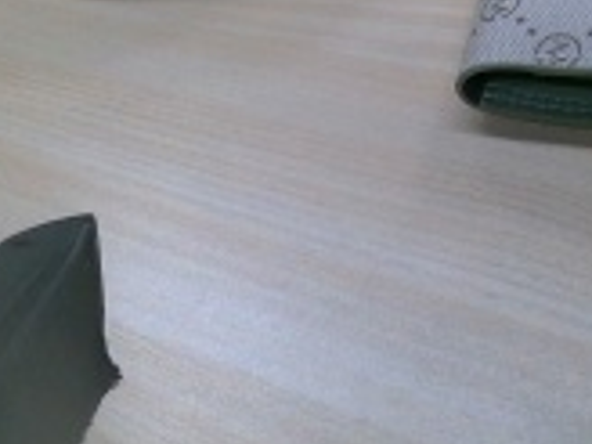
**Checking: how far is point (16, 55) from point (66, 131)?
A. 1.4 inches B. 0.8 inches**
A

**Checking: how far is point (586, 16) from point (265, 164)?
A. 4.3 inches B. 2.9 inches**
B

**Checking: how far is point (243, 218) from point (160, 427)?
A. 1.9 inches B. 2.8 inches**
A

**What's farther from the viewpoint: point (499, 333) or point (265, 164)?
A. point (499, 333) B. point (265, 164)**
B

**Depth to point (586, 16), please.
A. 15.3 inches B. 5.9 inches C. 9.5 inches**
B

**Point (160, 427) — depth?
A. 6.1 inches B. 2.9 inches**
A

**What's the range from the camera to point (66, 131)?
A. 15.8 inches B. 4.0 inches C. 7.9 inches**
C

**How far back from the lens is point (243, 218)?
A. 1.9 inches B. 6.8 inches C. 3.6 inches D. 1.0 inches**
B

